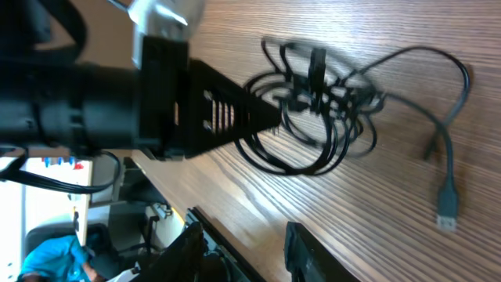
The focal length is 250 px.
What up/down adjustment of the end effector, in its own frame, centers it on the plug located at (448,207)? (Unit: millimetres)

down: 79 mm

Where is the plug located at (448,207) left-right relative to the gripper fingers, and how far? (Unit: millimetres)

right: 181 mm

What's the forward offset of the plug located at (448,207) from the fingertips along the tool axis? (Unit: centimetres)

11.1 cm

